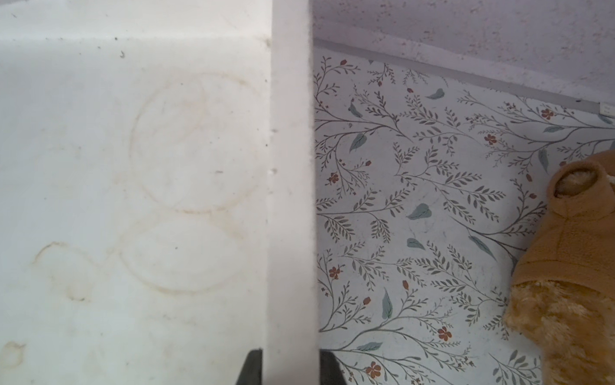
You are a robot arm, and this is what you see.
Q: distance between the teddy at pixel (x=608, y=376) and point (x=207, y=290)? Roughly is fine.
0.31 meters

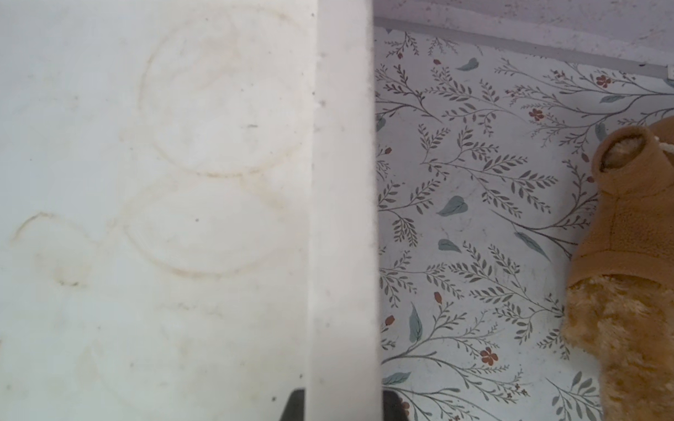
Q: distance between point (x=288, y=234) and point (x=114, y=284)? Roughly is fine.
0.05 meters

